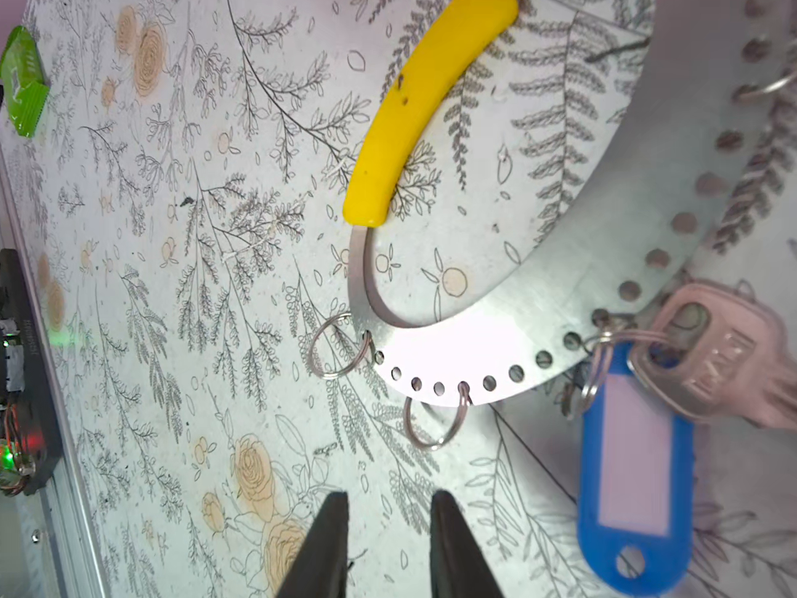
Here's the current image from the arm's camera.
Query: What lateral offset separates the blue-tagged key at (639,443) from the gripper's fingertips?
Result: Around 5.7 centimetres to the right.
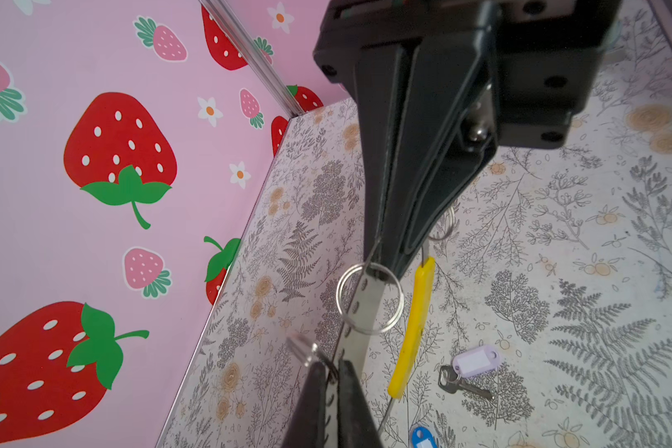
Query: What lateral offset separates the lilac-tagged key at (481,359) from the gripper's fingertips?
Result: Around 16.3 centimetres to the right.
